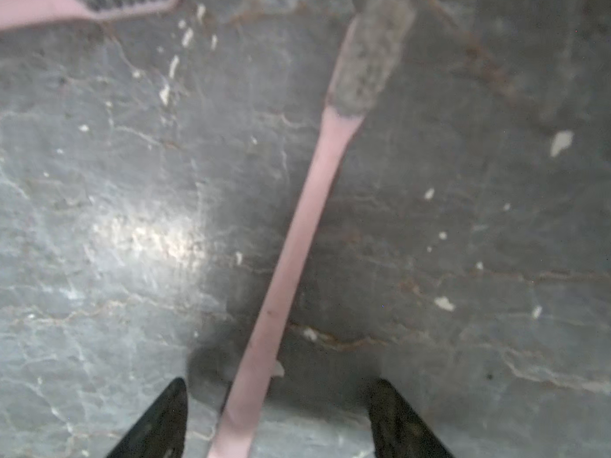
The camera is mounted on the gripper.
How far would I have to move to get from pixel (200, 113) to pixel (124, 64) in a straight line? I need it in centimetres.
Roughly 2.1 centimetres in a straight line.
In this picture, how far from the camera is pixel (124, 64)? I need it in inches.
Maybe 2.7 inches.
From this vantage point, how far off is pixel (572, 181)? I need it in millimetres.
80 millimetres, roughly.
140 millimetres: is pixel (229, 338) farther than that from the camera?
No.
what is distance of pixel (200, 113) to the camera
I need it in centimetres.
The depth is 7.2 centimetres.
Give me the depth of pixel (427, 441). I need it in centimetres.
It's about 7.0 centimetres away.
